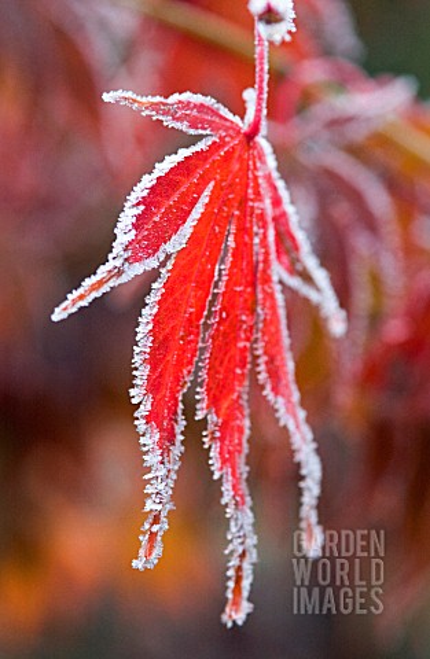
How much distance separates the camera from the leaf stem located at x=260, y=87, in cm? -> 22.3
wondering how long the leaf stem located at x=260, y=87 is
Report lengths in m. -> 0.016
